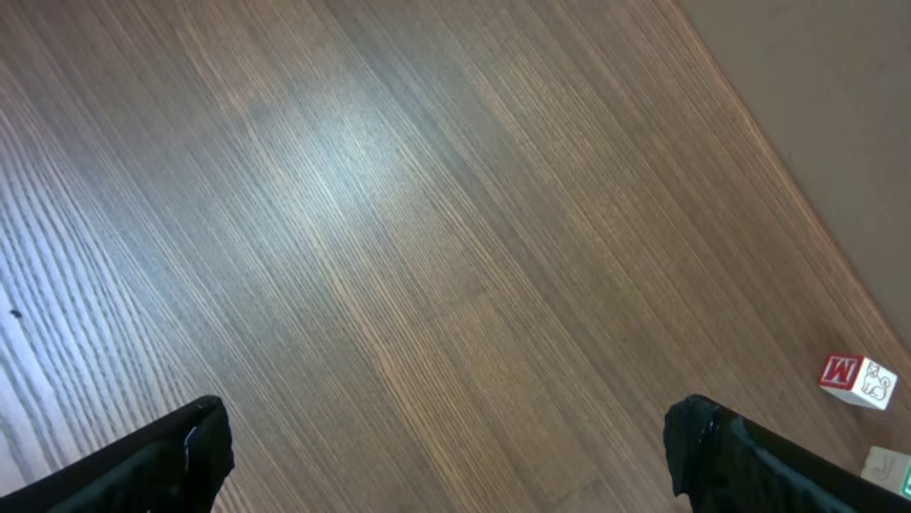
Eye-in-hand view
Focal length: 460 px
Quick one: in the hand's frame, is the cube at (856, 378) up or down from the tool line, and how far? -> Down by 0.164m
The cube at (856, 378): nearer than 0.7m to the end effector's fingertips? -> Yes
